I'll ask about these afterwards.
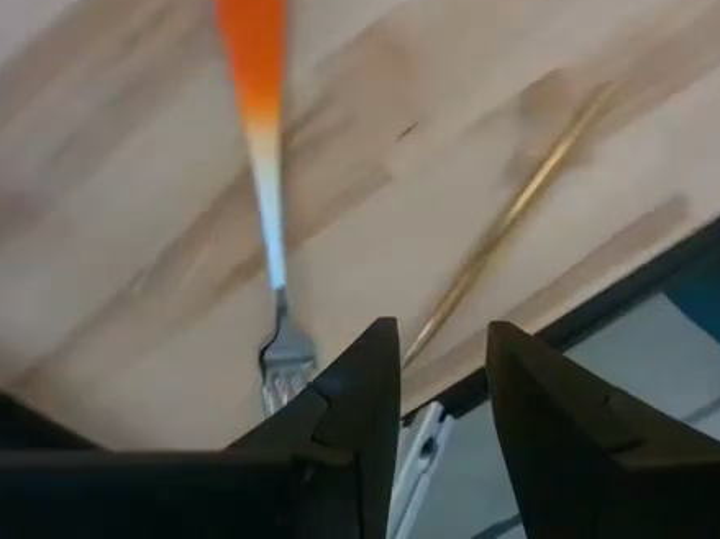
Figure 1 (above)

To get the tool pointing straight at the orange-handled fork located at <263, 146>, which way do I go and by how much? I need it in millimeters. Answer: Correction is 50 millimeters left and 30 millimeters up.
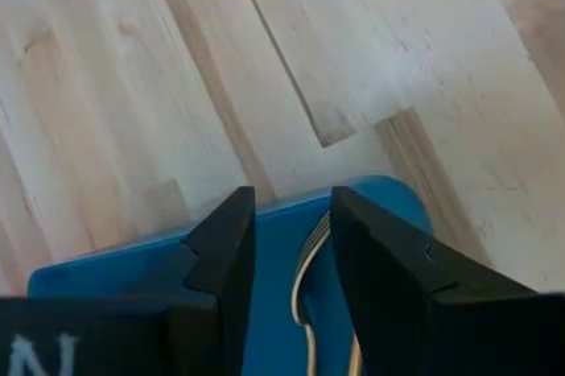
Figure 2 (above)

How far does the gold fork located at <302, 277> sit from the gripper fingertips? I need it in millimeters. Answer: 104 millimeters.
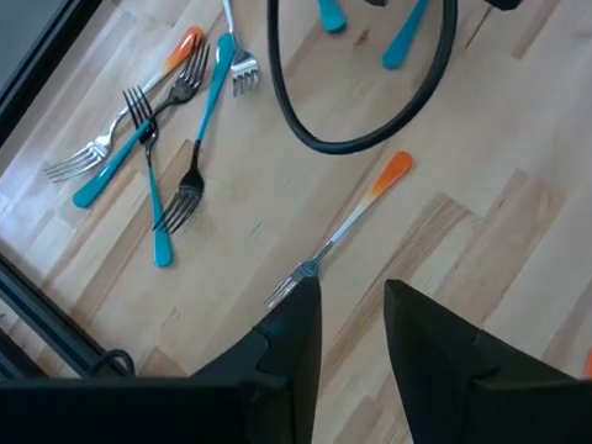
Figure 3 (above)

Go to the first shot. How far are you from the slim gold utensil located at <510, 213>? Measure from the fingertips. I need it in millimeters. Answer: Close to 94 millimeters.
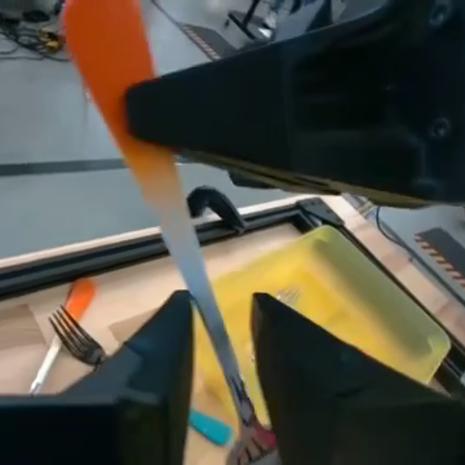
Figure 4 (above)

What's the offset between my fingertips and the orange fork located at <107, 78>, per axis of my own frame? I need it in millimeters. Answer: Roughly 27 millimeters left, 57 millimeters up and 2 millimeters forward.
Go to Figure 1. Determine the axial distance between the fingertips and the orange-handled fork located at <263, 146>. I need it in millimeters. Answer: That'd be 62 millimeters.
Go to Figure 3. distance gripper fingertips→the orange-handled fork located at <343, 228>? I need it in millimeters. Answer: It measures 228 millimeters.
